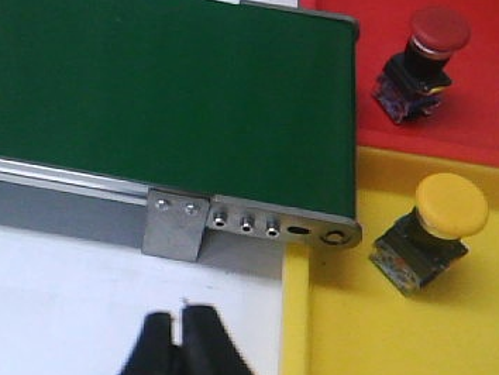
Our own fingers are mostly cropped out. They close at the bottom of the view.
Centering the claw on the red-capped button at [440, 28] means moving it 160mm to the right and 3mm up.
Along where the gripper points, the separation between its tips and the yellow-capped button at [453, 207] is 235mm.
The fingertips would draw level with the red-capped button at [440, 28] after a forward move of 343mm.
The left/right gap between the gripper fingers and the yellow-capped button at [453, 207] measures 139mm to the right.
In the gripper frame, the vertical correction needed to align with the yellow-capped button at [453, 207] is 72mm down.
